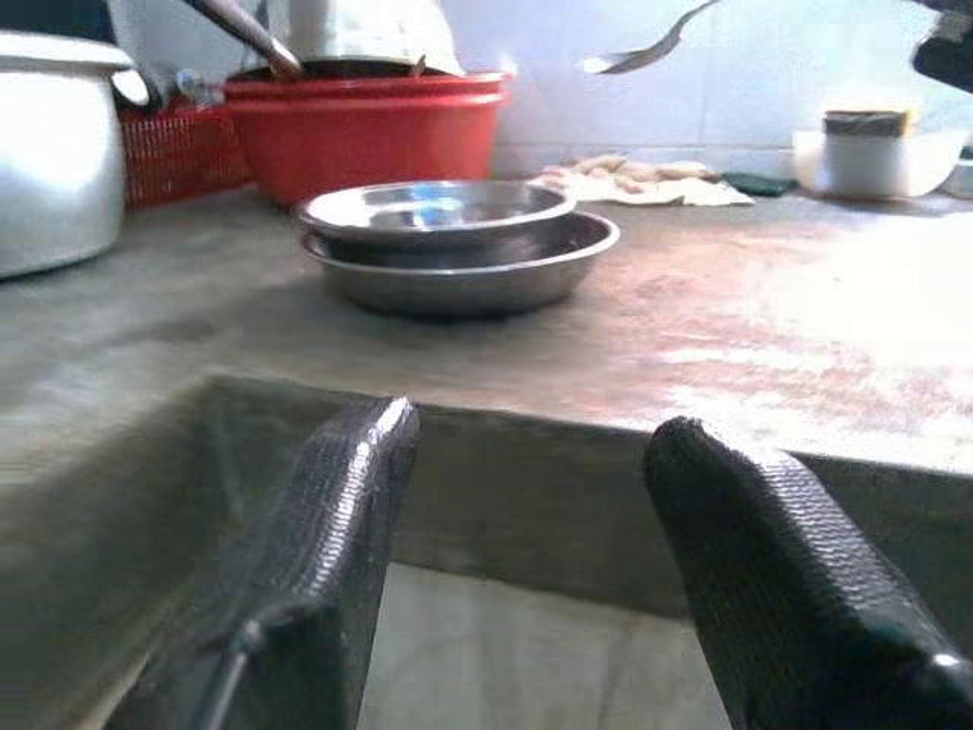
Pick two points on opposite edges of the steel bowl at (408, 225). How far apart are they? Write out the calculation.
Real size ≈ 11.7 cm
Edges: (309, 225), (557, 225)
Size in the image = 557 - 309 = 248 px
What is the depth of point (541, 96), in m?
0.727
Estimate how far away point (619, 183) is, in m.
0.648
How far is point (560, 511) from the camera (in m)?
0.221
